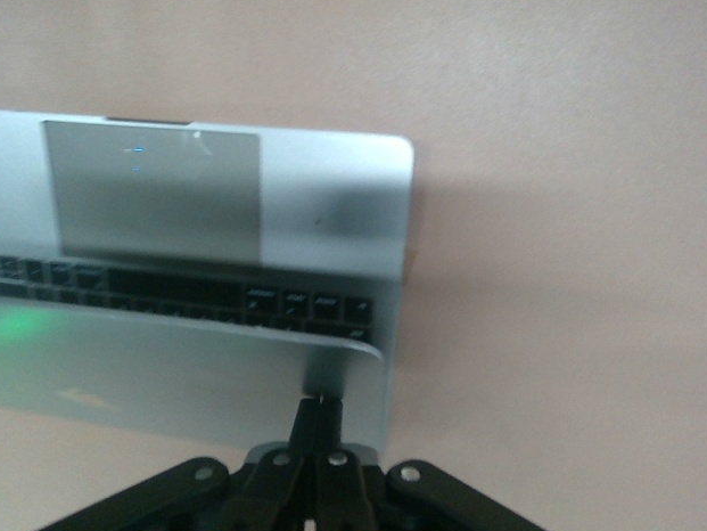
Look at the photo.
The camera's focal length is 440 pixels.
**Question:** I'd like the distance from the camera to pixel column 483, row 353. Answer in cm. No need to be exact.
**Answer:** 26cm

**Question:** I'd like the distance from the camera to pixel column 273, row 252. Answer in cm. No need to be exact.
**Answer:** 26cm

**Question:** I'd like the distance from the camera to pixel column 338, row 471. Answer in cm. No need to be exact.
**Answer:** 11cm

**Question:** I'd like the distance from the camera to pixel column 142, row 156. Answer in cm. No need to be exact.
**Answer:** 25cm

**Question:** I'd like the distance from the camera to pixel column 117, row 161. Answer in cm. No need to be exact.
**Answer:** 26cm

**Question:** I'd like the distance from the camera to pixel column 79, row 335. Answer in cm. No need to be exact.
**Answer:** 20cm

